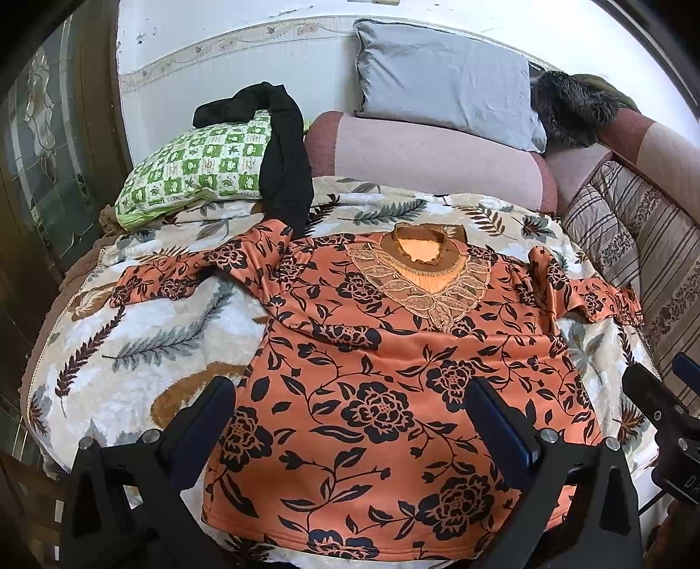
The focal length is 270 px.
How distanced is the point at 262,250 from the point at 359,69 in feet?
2.227

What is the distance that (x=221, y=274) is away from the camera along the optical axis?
37.2 centimetres

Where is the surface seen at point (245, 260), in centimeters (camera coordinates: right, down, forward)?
(-14.4, -5.6, 35.3)

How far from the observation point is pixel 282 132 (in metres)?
0.538

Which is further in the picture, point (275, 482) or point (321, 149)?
point (321, 149)

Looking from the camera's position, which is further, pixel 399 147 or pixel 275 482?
pixel 399 147

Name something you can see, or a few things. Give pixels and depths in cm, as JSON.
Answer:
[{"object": "black garment", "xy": [285, 175], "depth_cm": 53.1}, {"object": "leaf-print blanket", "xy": [145, 333], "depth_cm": 32.3}, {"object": "green checked pillow", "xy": [197, 171], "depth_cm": 47.8}]

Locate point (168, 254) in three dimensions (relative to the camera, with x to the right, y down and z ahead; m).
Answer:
(-0.382, -0.097, 0.470)

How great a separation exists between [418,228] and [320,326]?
0.312m

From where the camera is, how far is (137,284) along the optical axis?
0.375m

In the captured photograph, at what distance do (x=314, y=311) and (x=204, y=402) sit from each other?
284 millimetres

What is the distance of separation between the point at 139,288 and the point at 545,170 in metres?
1.121

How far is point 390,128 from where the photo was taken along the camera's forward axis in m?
0.632

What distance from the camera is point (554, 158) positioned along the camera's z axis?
65.2 centimetres

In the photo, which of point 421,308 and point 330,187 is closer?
point 421,308

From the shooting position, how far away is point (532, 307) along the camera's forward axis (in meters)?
0.392

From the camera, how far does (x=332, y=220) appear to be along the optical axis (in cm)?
56.4

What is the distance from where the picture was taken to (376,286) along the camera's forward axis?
0.419 meters
